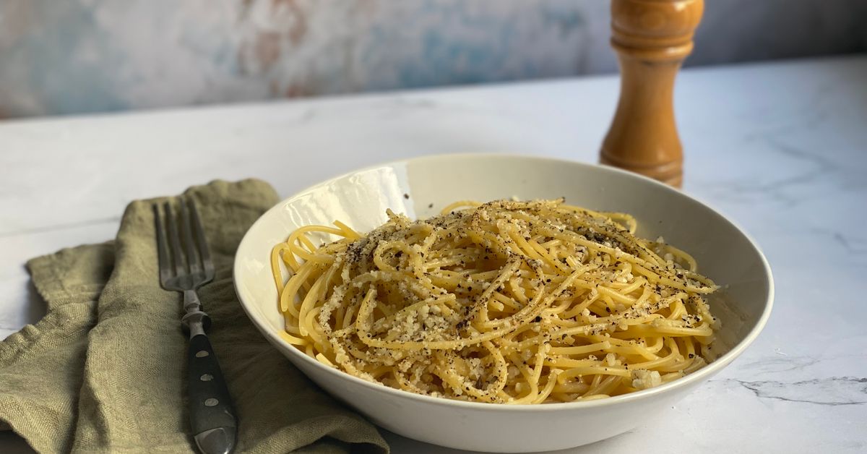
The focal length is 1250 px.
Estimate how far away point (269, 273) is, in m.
0.55
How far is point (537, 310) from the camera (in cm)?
50.5
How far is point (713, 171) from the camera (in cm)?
77.8
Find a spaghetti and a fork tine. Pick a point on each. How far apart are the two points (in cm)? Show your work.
Spaghetti: at (497, 303), depth ≈ 51.2 cm
Fork tine: at (202, 242), depth ≈ 60.9 cm
Difference in the image plane ≈ 14.1 cm
Depth difference = 60.9 - 51.2 = 9.7 cm
Distance = √(difference in the image plane² + depth difference²) = √(14.1² + 9.7²) = 17.1 cm
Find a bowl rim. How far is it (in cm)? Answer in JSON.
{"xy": [514, 409], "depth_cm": 44.0}
